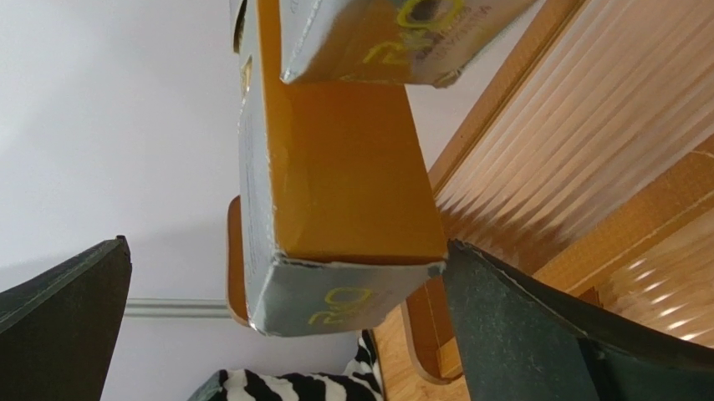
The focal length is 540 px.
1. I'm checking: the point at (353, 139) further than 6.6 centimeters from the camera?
yes
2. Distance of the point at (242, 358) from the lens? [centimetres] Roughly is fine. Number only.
106
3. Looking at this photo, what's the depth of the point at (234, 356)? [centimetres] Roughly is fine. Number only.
105
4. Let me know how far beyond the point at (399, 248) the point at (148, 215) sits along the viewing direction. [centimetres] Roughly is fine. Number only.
64
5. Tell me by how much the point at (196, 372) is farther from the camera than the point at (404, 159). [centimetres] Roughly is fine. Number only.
90
